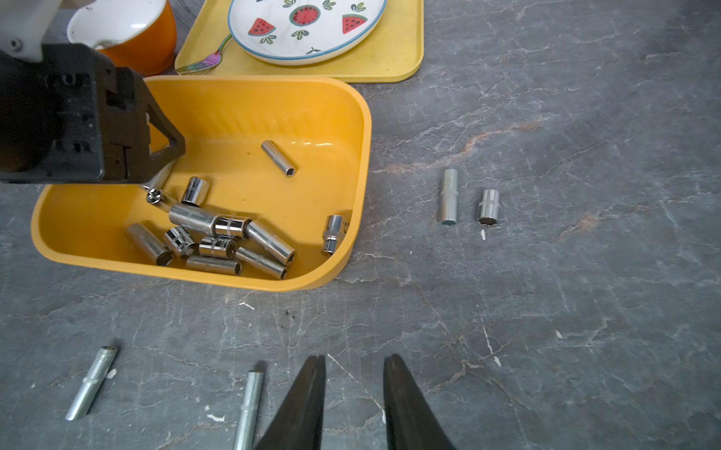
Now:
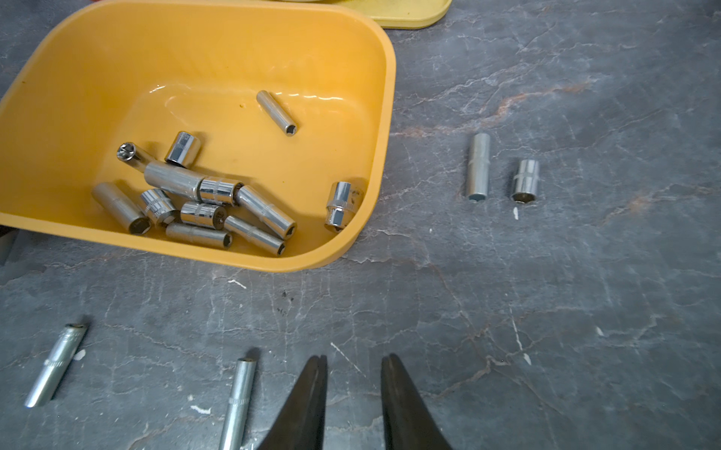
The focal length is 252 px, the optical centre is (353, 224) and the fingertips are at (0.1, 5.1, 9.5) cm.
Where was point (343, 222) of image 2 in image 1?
[335, 248]
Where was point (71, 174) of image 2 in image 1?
[108, 217]
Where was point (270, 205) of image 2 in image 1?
[274, 237]
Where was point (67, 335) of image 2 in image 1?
[102, 356]
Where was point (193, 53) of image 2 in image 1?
[210, 114]
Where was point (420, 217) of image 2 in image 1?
[402, 241]
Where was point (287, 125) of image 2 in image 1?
[287, 168]
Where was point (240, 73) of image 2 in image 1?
[248, 127]
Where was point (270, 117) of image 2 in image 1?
[273, 162]
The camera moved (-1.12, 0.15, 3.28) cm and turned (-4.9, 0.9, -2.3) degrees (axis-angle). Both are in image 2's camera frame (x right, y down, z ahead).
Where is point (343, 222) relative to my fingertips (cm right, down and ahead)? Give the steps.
Same point in image 1: (335, 248)
Lens distortion: small
With the camera's turn undone = (335, 248) rotated by (4.9, -0.9, 2.3) degrees = (331, 226)
Shift in x = 331 - 343 = -12 px
Pixels from centre = 331 - 353 = -22 px
Depth = (focal length * move right - pixels from centre * move ahead) / shift = (252 * (-1.12) - (-22) * 3.28) / (-12) = (-282.24 - (-72.16)) / (-12) = -210.08 / (-12) = 17.5 cm
Right of the camera = (x - centre x) * depth / focal length = (343 - 353) * 17.5 / 252 = -0.7 cm
Down from the camera = (y - centre y) * depth / focal length = (222 - 224) * 17.5 / 252 = -0.1 cm
Offset = (right, down, depth) - fingertips = (-0.7, -0.1, 17.5) - (0.1, 5.1, 9.5) = (-0.8, -5.2, 8.0) cm
Between the fingers? no
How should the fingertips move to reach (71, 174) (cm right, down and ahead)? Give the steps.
Same point in image 1: (108, 217)
Lens distortion: small
With the camera's turn undone = (108, 217) rotated by (4.9, -0.9, 2.3) degrees = (99, 185)
Shift in x = 99 - 71 = 28 px
Pixels from centre = 99 - 353 = -254 px
Depth = (focal length * move right - pixels from centre * move ahead) / shift = (252 * (-1.12) - (-254) * 3.28) / 28 = (-282.24 - (-833.12)) / 28 = 550.88 / 28 = 19.7 cm
Right of the camera: about -22.1 cm
Down from the camera: about -3.7 cm
Offset = (right, down, depth) - fingertips = (-22.1, -3.7, 19.7) - (0.1, 5.1, 9.5) = (-22.2, -8.8, 10.2) cm
Between the fingers? no
